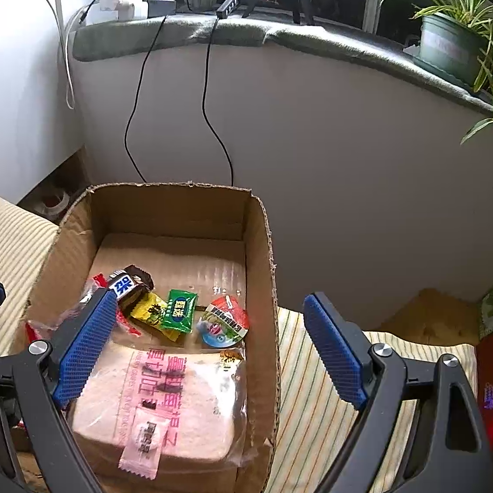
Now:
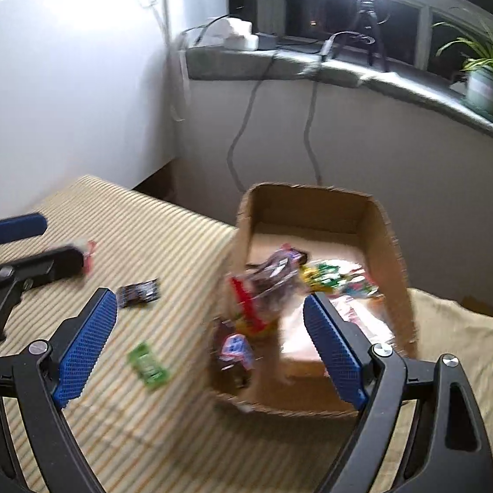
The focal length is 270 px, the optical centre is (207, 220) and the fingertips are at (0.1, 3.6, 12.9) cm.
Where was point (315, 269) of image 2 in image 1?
[164, 299]
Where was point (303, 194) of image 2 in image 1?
[158, 194]
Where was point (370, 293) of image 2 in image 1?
[233, 337]
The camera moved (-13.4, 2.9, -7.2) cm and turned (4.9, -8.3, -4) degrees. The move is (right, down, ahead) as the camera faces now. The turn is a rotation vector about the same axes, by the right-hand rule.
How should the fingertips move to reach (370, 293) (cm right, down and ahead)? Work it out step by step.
In image 1: (233, 337)
Lens distortion: too large to triangulate
Depth ≈ 24.4 cm
Right of the camera ≈ 17.4 cm
Down from the camera ≈ 7.7 cm
From the fingertips = (right, down, depth) − fingertips = (17.4, 7.7, 24.4) − (0.1, 3.6, 12.9) = (17.3, 4.1, 11.5) cm
Between the fingers? no
